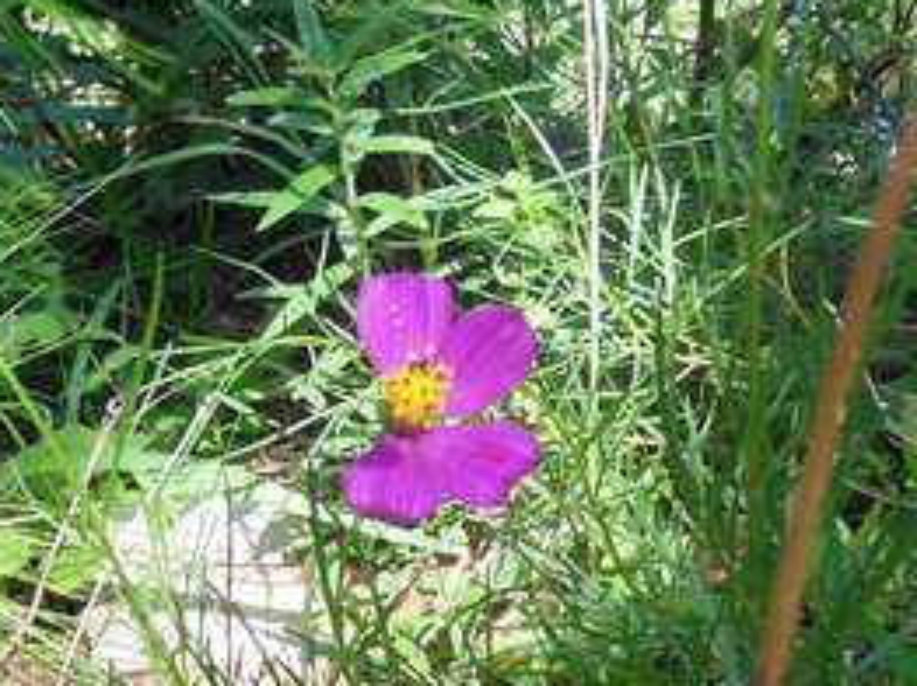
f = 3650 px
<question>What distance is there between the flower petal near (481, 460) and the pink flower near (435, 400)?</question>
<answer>2.6 centimetres</answer>
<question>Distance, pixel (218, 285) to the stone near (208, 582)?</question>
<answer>20.3 centimetres</answer>
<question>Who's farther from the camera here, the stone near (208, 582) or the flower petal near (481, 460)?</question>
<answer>The stone</answer>
